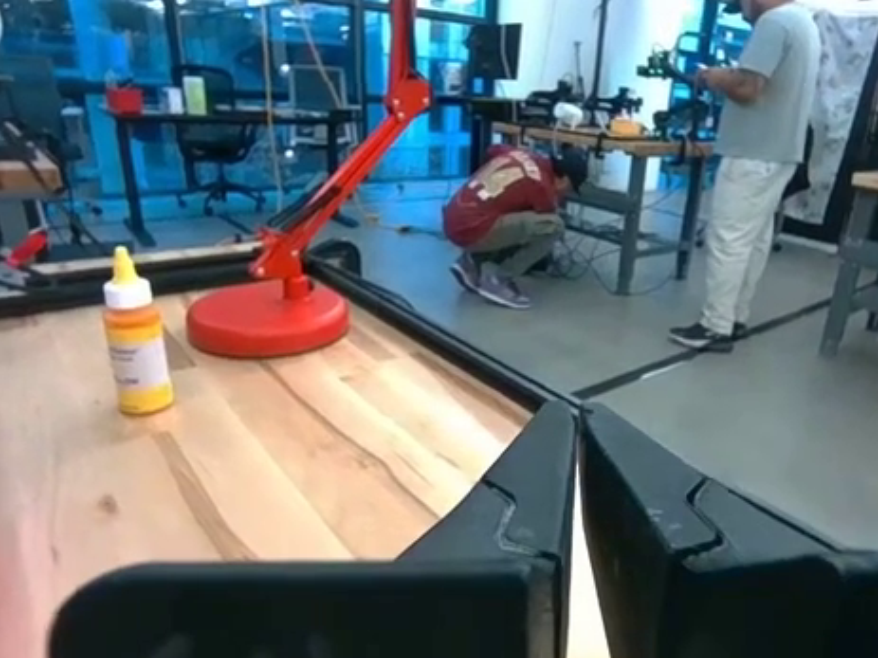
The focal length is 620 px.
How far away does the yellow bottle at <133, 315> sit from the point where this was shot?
0.424m.
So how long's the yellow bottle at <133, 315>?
0.120m.
